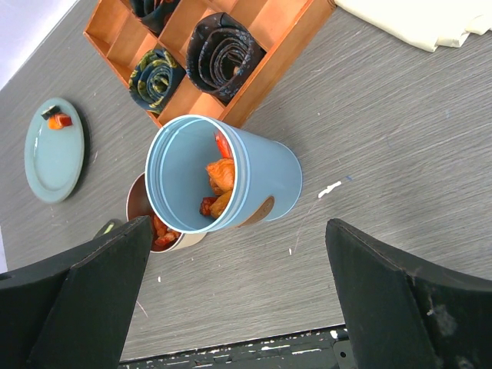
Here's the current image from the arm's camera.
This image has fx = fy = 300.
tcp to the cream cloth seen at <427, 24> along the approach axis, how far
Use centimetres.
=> approx. 22.7 centimetres
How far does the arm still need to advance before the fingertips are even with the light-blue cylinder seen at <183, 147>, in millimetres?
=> approx. 148 millimetres
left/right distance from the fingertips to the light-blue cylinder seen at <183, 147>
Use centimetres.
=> 5.8 centimetres left
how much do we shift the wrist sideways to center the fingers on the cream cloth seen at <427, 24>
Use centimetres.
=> 18.4 centimetres right
